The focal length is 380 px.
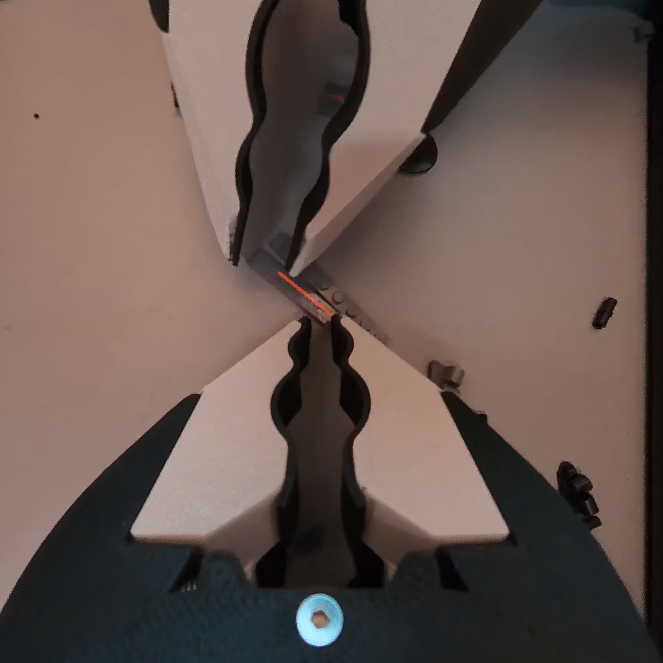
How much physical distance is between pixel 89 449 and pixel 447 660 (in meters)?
0.131

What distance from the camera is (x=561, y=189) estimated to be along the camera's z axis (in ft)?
0.659

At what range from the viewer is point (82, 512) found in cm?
6.3

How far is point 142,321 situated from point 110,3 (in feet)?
0.452

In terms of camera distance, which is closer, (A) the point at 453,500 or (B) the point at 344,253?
(A) the point at 453,500

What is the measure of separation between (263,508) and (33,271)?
0.434ft

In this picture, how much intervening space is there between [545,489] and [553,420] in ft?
0.392

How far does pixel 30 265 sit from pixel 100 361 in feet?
0.143

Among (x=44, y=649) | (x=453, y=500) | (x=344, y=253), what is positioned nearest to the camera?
(x=44, y=649)

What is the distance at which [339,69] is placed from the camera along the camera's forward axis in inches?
7.33

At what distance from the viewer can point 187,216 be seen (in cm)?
15.5

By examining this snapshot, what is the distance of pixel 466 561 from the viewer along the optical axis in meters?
0.057

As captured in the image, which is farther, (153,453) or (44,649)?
(153,453)

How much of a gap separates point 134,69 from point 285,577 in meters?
0.212

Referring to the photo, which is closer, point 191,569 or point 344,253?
point 191,569

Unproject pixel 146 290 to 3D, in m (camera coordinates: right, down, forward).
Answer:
(-0.072, -0.015, 0.145)

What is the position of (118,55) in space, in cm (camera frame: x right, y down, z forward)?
(-8.9, -11.3, 16.3)

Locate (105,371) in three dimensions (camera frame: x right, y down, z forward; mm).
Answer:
(-83, 15, 135)

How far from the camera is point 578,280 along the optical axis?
191 mm

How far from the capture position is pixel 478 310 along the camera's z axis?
0.575 feet

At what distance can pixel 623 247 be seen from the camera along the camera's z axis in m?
0.202

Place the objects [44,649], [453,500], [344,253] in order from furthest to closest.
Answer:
[344,253] → [453,500] → [44,649]

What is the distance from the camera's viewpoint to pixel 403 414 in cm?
8.7
